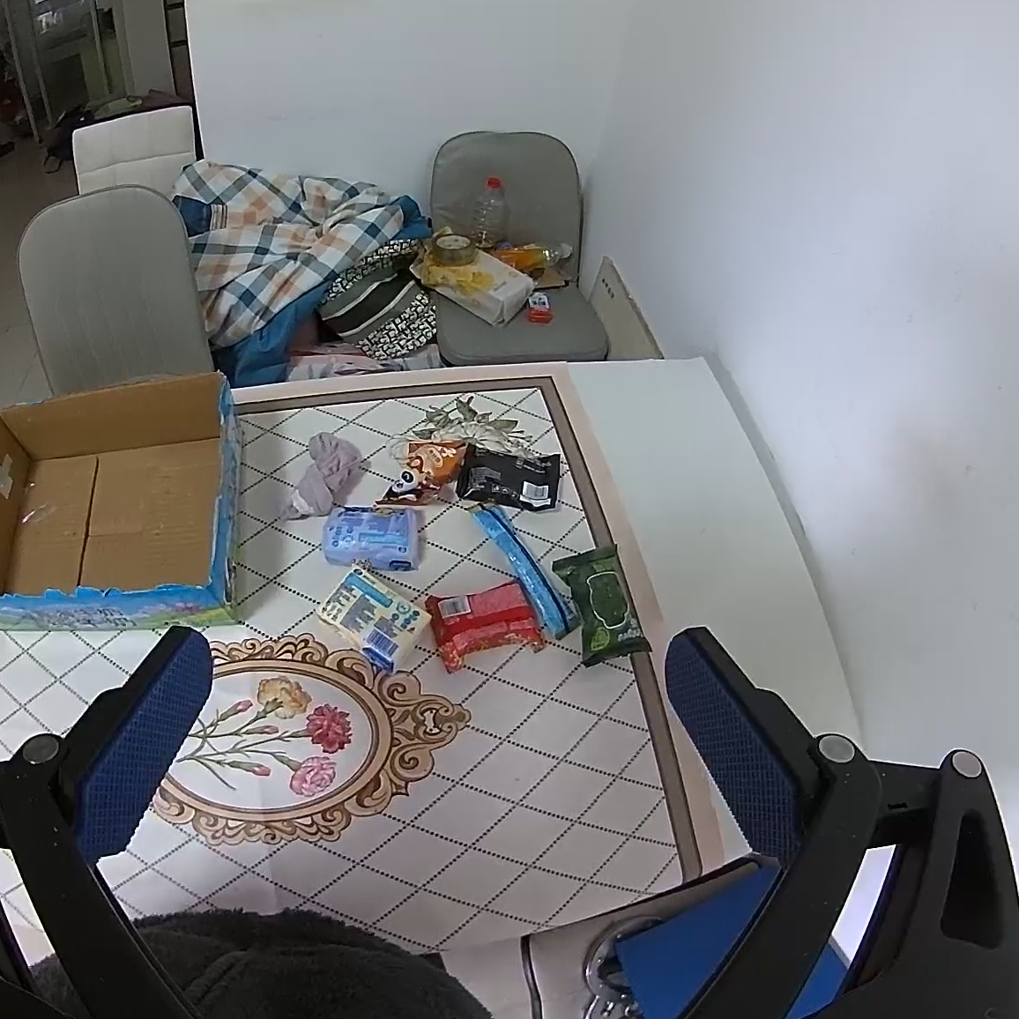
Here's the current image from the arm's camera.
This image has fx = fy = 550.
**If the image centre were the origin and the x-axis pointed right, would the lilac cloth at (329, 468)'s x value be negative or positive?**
negative

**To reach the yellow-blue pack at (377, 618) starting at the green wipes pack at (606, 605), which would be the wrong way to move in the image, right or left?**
right

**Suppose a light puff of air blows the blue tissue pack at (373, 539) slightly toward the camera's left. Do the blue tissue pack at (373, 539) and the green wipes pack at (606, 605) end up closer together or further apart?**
further apart

